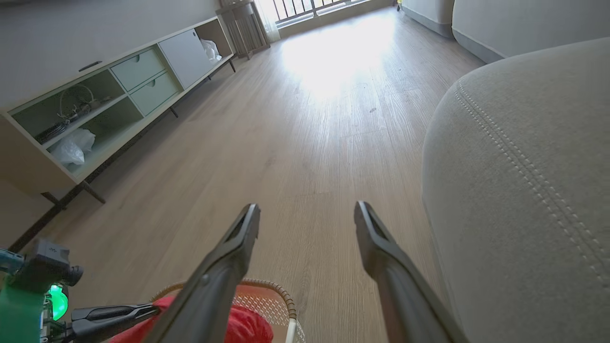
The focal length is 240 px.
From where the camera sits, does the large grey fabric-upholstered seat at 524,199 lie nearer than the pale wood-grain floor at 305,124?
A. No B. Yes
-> B
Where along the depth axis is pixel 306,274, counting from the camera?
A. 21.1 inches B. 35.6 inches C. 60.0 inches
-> A
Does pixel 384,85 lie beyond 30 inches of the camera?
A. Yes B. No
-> A
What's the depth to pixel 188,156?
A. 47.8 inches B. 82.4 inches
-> A
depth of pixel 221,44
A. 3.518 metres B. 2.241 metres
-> B
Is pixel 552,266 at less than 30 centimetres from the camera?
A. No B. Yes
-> B
